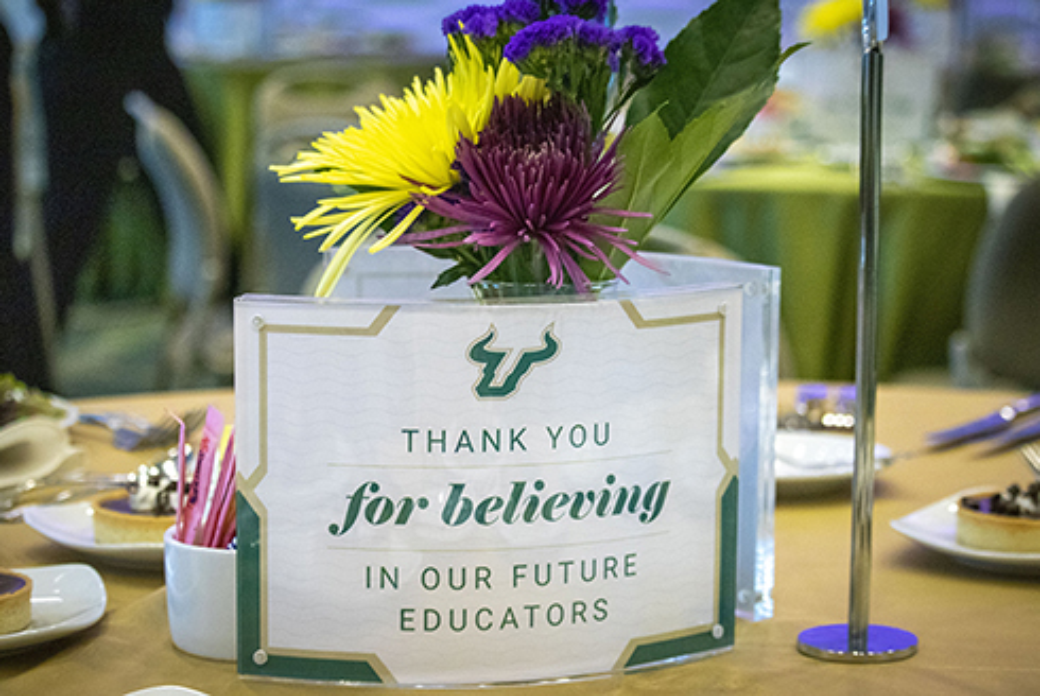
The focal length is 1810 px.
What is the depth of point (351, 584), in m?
0.63
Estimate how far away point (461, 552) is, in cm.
63.1
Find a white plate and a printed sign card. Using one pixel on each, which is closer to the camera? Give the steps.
White plate: at (81, 535), depth ≈ 78.3 cm
Printed sign card: at (487, 486), depth ≈ 62.6 cm
Compare the depths: 62.6 < 78.3
Closer: printed sign card
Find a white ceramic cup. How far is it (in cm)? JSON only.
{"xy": [200, 599], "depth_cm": 65.2}
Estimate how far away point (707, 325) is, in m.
0.66
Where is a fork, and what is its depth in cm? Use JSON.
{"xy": [143, 429], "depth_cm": 100.3}
